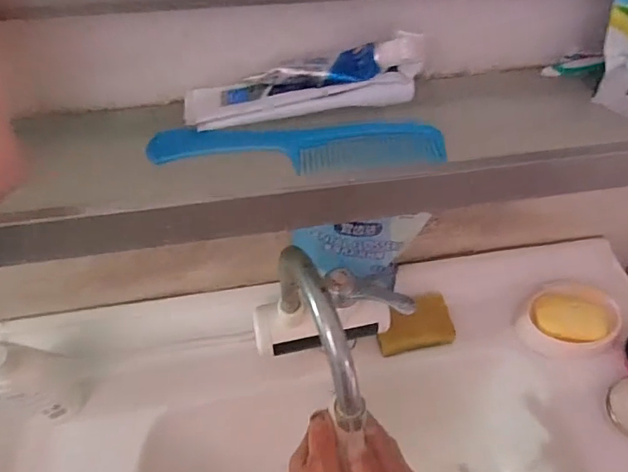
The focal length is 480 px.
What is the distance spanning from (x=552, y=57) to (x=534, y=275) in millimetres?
343

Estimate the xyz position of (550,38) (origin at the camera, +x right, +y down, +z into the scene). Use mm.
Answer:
(201, -168, 392)

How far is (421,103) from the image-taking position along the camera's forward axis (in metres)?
0.435

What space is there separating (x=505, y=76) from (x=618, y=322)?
35.8 centimetres

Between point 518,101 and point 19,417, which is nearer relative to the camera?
point 518,101

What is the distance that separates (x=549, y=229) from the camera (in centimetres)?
63.8

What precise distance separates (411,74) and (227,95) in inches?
5.44

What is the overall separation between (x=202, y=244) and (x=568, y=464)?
18.77 inches

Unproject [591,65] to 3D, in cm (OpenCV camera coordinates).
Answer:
(22.1, -13.6, 36.6)

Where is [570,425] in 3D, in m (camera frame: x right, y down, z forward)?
(0.290, 0.212, 0.533)

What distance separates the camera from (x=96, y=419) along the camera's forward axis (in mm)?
545

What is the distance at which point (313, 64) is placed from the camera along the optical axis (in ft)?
1.136

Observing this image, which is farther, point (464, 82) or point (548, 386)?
point (548, 386)

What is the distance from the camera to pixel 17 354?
0.483m

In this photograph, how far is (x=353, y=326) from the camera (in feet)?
1.735

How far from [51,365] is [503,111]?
519 mm

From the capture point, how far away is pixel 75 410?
54.4 cm

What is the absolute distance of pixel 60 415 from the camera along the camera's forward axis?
540 mm

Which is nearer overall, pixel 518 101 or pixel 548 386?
pixel 518 101

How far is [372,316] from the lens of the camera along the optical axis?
1.751 feet

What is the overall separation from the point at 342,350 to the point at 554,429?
1.172ft
